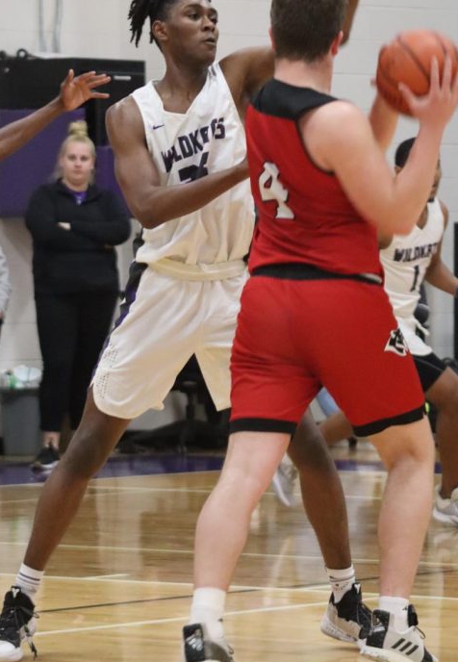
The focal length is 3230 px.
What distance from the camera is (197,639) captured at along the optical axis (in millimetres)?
7716

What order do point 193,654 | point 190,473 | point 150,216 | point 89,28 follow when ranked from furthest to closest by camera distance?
point 89,28
point 190,473
point 150,216
point 193,654

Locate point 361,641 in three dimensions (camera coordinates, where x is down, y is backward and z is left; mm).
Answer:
(868, -9042, -370)

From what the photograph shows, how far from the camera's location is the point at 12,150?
10.7 metres

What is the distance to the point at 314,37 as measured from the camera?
7.91 m

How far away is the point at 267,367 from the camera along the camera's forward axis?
26.5 ft

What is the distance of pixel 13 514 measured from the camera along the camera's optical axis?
1604cm

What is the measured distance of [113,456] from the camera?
872 inches

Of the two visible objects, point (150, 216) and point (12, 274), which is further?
point (12, 274)

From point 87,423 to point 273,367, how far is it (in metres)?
1.52

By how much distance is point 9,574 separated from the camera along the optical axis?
1234 cm

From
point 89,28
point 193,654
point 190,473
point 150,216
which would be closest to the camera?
point 193,654

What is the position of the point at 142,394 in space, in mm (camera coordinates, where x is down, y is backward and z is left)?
(184, -9432, 252)

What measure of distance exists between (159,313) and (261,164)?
1.60 meters

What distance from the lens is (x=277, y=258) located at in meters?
8.11

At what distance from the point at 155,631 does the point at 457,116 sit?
15965 mm

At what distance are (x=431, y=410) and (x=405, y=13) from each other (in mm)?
3657

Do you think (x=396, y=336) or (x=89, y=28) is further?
(x=89, y=28)

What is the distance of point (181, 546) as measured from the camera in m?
13.7

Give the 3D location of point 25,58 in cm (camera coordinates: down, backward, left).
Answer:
(-191, -2259, 143)

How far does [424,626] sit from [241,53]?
1844 mm

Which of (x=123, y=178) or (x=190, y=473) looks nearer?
(x=123, y=178)

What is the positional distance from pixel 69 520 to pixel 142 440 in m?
13.3
